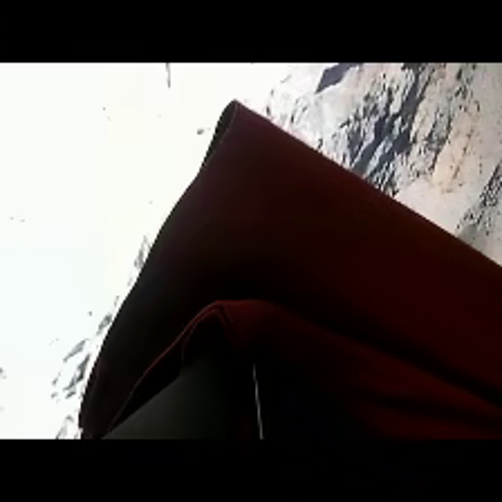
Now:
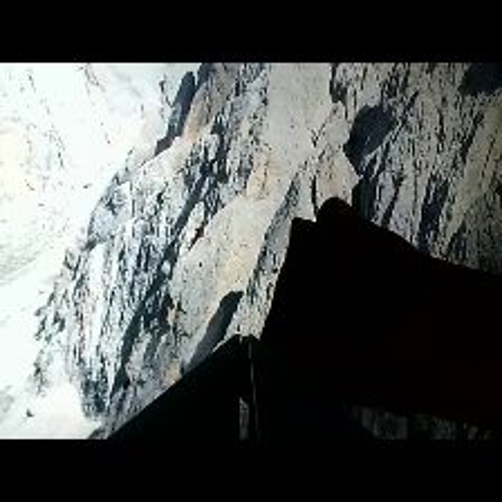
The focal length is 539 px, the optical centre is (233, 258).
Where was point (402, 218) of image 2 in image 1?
out of view
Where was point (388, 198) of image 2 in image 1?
out of view
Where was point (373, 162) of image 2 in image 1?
out of view
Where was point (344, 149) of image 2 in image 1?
out of view
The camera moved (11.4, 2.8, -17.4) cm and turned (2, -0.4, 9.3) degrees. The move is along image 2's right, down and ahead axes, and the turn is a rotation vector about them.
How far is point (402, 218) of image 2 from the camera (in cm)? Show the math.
In image 1: out of view, so can't triangulate
Depth by eye ~ 63.4 cm
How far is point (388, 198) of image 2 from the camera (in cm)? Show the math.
In image 1: out of view, so can't triangulate
Depth by eye ~ 62.5 cm
